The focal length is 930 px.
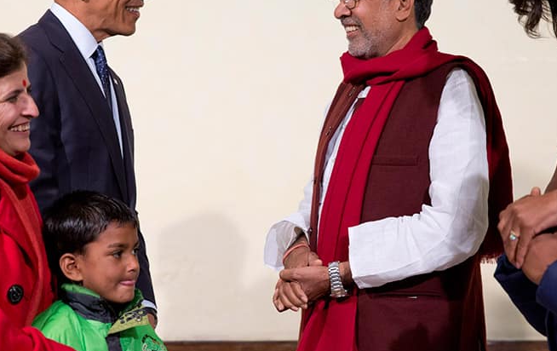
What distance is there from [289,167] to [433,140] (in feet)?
5.11

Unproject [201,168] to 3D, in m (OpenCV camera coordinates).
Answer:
(-0.32, -0.03, 3.86)

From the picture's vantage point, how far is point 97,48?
253 centimetres

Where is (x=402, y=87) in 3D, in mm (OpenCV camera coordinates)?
(324, -231, 2424)

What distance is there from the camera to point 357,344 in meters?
2.28

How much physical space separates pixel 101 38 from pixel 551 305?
1538 mm

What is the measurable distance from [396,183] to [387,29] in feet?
1.48

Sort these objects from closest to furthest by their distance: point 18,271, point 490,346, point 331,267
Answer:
point 18,271
point 331,267
point 490,346

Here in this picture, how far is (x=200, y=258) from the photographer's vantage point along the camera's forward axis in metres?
3.86

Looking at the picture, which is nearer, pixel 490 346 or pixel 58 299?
pixel 58 299

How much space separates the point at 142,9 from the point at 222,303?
4.10ft

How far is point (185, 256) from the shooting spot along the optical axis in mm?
3862

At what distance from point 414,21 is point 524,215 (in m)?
1.07

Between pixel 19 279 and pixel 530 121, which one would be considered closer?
pixel 19 279

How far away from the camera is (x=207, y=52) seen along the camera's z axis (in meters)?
3.87

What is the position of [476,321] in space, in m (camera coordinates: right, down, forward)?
(0.51, 0.38, 2.39)

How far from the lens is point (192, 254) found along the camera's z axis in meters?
3.86

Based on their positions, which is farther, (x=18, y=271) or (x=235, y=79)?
(x=235, y=79)

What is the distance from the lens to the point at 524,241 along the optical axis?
5.22ft

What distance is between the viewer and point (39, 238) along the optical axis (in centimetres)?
203

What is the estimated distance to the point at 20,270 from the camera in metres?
1.96

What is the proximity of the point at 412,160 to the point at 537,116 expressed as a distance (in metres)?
1.64

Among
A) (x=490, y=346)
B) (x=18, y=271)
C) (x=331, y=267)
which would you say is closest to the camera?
(x=18, y=271)
